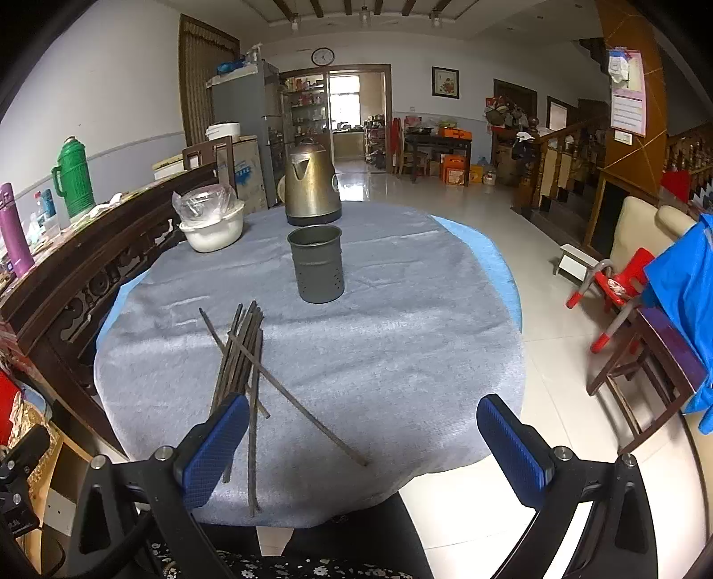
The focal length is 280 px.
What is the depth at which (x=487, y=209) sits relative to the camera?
2714 mm

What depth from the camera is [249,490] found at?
20.8 centimetres

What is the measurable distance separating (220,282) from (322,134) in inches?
173.53

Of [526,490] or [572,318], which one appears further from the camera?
[572,318]

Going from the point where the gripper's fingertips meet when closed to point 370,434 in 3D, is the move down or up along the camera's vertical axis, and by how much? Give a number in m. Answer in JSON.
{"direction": "down", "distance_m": 0.087}

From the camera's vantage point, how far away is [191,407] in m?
0.273

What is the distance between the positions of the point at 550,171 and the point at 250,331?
3.346 meters

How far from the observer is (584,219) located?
1903 mm

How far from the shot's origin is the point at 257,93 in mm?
1993

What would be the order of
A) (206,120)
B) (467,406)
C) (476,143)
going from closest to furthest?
(467,406), (206,120), (476,143)

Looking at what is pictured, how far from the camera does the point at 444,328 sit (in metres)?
0.362

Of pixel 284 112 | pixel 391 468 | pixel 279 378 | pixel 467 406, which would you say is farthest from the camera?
pixel 284 112

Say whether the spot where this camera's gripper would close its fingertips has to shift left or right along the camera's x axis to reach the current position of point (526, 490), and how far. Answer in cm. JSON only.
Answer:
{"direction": "right", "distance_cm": 5.0}

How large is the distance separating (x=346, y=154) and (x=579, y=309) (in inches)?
173.90

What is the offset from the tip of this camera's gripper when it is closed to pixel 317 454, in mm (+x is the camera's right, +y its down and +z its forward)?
(-43, 103, 117)

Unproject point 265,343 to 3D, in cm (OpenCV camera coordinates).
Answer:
(-12.7, 3.9, 35.2)

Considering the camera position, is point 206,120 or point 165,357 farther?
point 206,120

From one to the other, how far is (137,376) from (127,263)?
1.372 ft

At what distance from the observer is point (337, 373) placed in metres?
0.318

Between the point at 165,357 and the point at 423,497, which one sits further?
the point at 423,497

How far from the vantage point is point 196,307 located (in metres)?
0.418

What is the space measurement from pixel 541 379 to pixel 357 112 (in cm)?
471.8

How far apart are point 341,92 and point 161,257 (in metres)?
4.584

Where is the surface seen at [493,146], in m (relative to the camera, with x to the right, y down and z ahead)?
(2.344, -2.938, 3.738)

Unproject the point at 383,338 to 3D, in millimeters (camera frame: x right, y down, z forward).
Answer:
(29, 32, 355)

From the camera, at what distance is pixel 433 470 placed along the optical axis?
0.840 ft

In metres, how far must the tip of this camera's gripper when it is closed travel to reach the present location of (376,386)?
0.181
